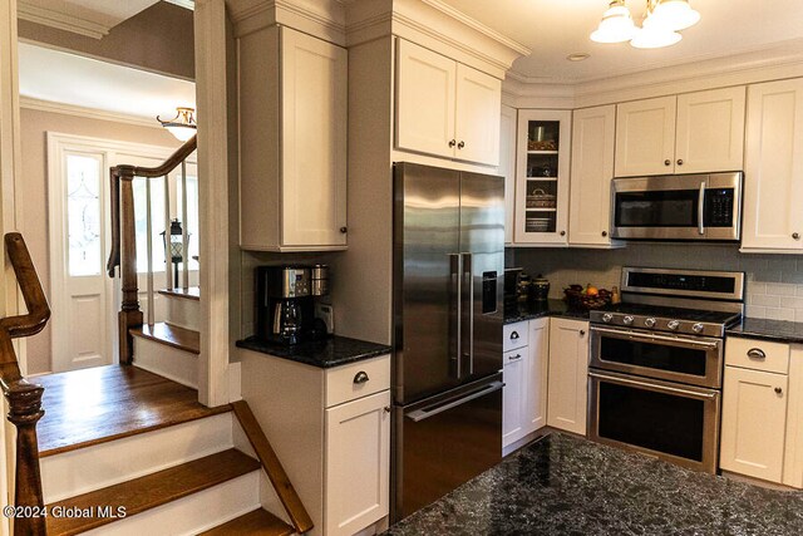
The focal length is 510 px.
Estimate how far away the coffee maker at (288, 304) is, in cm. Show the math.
Endpoints: (284, 265), (284, 344)
True span ≈ 39.0 cm
Span in the image = 344 - 265 = 79 px
Distance = focal length × true span / span in the image = 510 × 39.0 / 79 = 251.8 cm
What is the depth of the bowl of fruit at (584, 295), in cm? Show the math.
Endpoints: (563, 295), (612, 300)
True span ≈ 36.8 cm
Span in the image = √((612 - 563)² + (300 - 295)²) = 49 px
Distance = focal length × true span / span in the image = 510 × 36.8 / 49 = 383.0 cm
